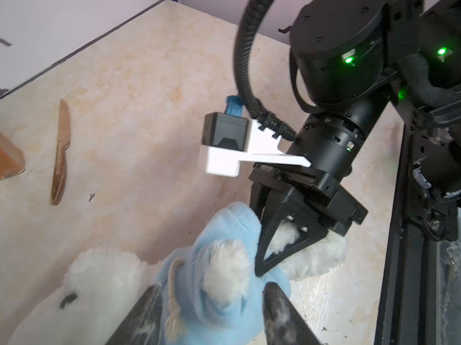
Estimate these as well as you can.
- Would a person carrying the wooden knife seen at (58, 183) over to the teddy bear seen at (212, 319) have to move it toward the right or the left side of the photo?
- right
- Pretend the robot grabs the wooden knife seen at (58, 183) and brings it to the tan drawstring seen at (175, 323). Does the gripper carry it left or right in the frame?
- right
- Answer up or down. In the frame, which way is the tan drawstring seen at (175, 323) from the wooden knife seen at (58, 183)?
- down
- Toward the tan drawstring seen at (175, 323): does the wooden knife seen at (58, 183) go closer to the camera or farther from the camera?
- closer
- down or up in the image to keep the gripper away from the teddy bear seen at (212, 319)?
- up
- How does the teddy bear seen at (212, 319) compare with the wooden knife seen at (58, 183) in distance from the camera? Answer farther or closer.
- closer
